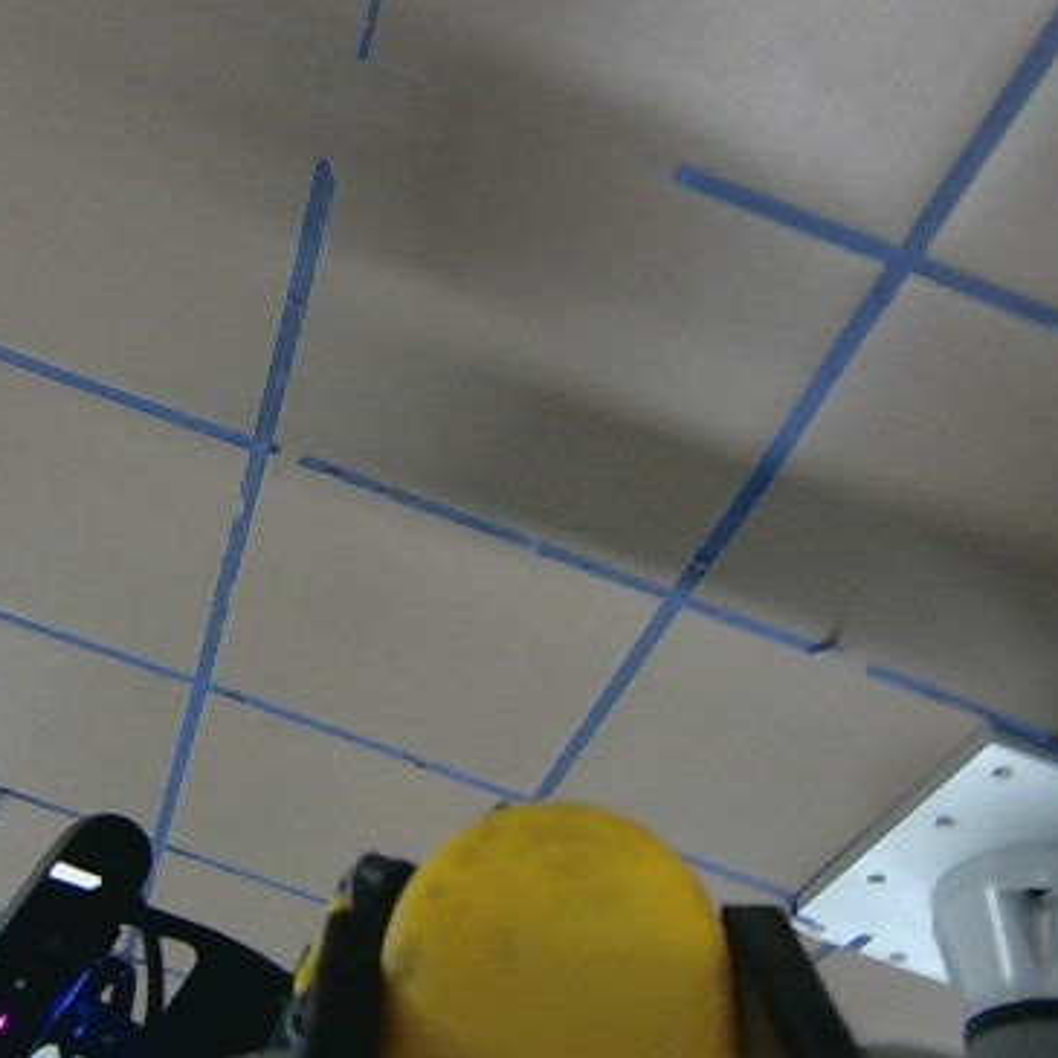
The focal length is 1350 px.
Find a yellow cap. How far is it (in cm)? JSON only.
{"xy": [555, 946], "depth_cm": 14.1}
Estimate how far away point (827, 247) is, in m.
0.563
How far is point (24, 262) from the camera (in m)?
0.664
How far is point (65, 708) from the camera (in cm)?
96.2
